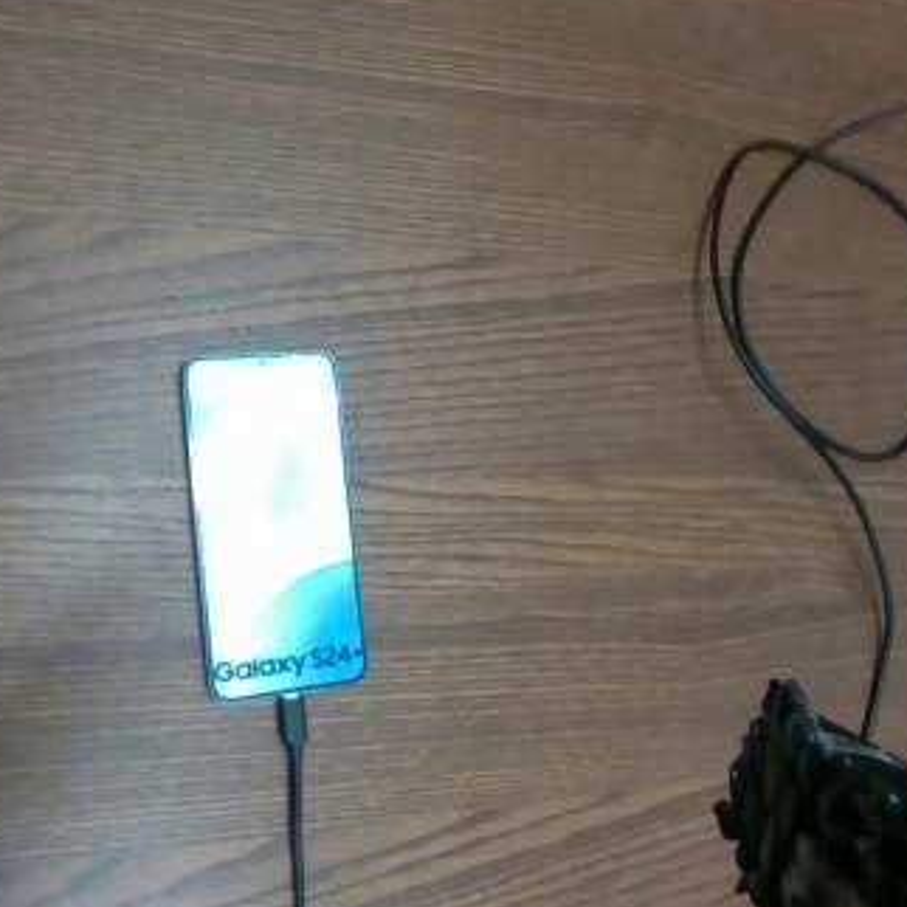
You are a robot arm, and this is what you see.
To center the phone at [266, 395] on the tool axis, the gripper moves 2.6cm to the left and 10.7cm down.
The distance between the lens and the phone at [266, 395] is 43.4cm.
